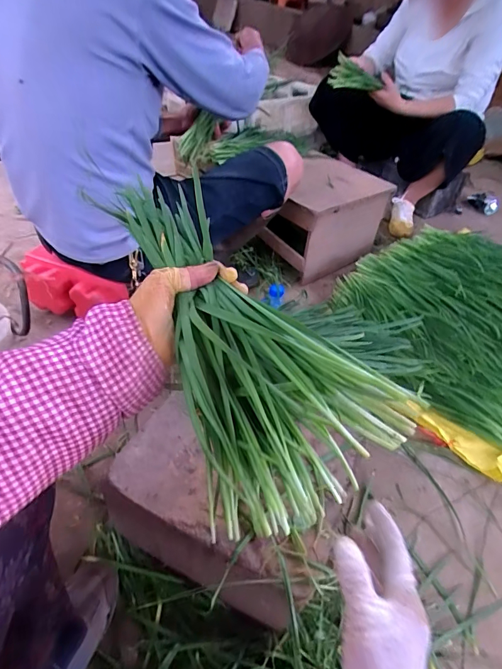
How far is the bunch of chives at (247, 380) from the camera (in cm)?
34.8
